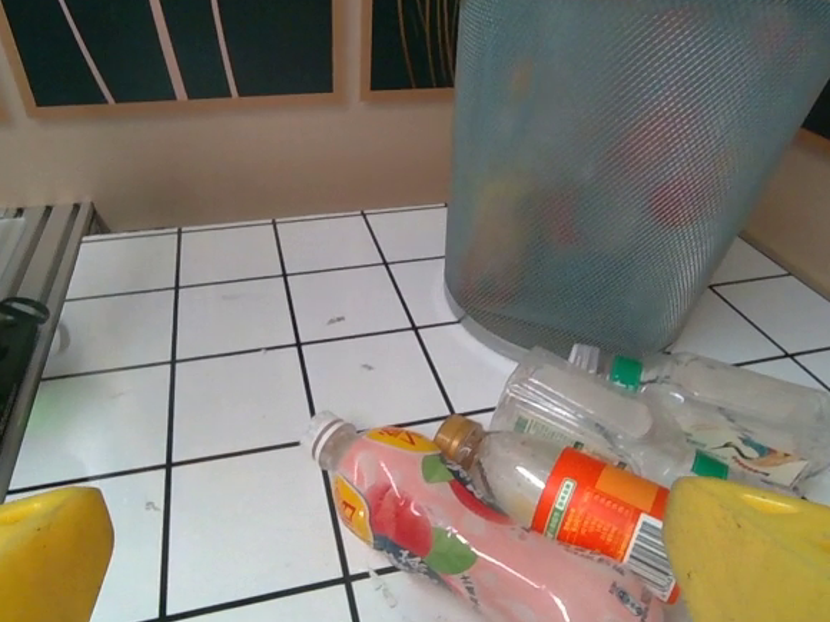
Question: Looking down the gripper's axis, how far ahead of the tips is the pink bottle at [487, 542]? Tell me briefly.
Answer: Around 12.4 cm to go.

Question: What translation, sideways and vertical only, points the jaws at the pink bottle at [487, 542]? Tell me briefly.
Answer: Adjust 5.3 cm to the right and 15.1 cm down.

